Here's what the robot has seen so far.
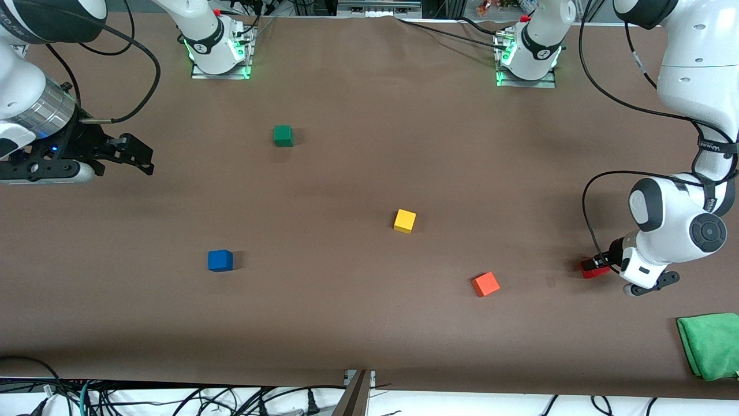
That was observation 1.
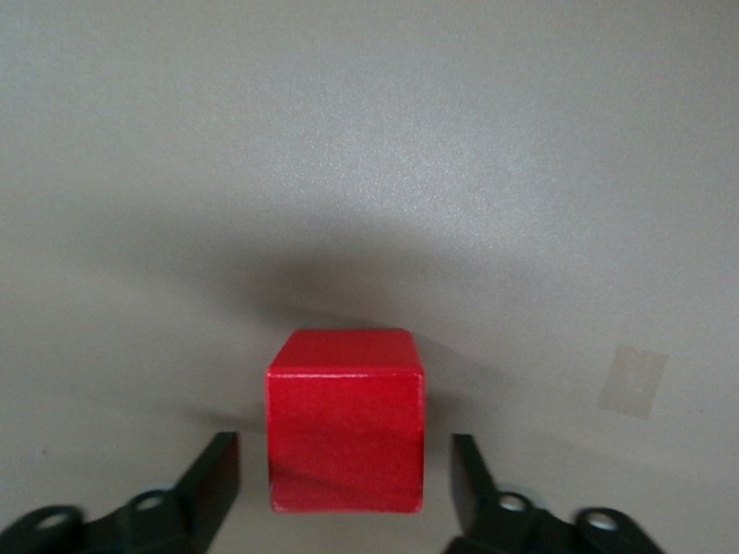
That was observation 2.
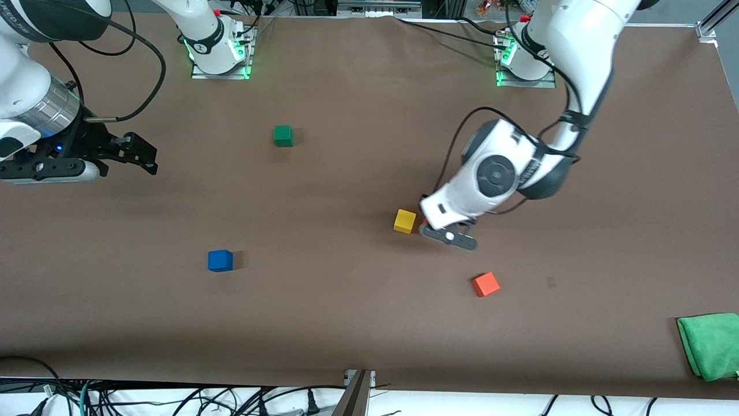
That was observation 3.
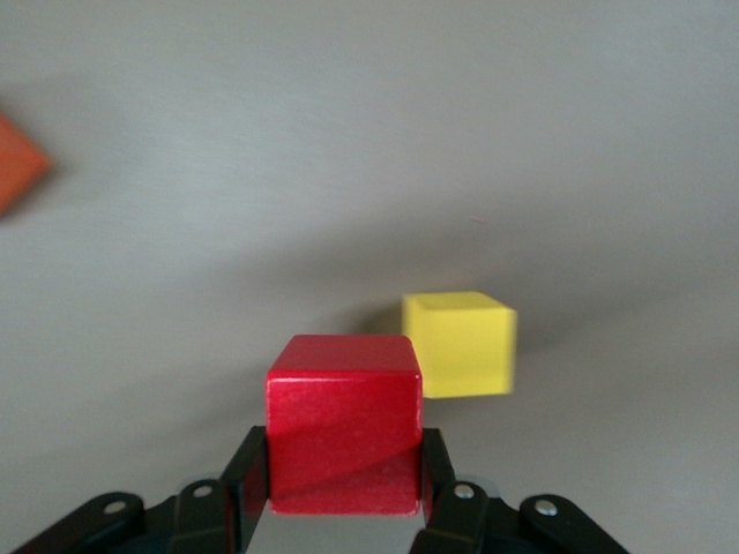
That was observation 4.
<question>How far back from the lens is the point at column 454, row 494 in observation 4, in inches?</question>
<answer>4.4</answer>
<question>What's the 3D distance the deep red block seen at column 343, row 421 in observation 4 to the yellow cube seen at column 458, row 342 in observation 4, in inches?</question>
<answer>3.8</answer>
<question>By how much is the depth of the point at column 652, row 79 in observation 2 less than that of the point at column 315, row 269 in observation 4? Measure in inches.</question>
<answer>4.0</answer>
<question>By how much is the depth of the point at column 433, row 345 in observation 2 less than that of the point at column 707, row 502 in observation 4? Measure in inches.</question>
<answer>6.2</answer>
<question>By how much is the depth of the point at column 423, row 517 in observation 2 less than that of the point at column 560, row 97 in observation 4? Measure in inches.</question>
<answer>2.9</answer>
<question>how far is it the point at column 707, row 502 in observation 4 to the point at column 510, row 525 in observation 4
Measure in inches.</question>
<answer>13.6</answer>
